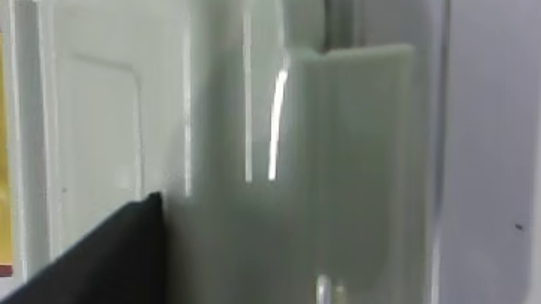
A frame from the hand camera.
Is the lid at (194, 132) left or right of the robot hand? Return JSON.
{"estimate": "left"}
